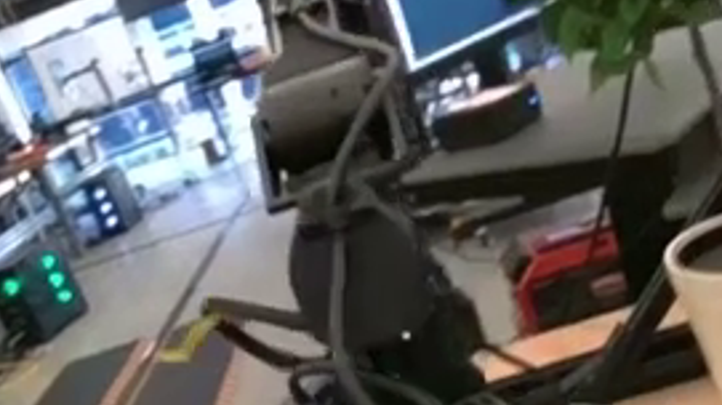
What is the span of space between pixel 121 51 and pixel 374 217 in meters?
5.515

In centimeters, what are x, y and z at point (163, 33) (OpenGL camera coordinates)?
(-125.4, 105.8, -565.3)

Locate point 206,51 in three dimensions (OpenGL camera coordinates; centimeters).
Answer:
(-99.2, 94.9, -569.5)

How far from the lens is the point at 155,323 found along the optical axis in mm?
4017

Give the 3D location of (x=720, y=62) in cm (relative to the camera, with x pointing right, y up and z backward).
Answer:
(46.0, 17.6, -112.8)

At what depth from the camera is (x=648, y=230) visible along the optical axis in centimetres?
97.9

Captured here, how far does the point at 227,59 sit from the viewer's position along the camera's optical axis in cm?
571.1

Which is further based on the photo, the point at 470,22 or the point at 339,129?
the point at 470,22

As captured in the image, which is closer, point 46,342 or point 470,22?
point 470,22

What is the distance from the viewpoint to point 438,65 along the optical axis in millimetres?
1098

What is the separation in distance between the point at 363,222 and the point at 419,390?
3.80 inches

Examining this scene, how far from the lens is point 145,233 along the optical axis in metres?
5.715

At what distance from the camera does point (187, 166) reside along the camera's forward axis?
5.730 m

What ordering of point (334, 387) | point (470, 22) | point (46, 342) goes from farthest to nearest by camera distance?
point (46, 342) → point (470, 22) → point (334, 387)

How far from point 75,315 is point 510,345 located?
4042 mm

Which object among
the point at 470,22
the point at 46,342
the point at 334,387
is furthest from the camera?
the point at 46,342

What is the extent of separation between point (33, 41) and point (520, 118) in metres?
5.014

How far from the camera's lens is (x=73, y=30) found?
5.568 meters

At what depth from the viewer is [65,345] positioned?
417.9 cm

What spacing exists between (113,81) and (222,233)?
1.316m

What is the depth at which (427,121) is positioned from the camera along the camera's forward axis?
1.212 metres

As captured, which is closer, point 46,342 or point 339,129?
point 339,129

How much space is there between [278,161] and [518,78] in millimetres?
800
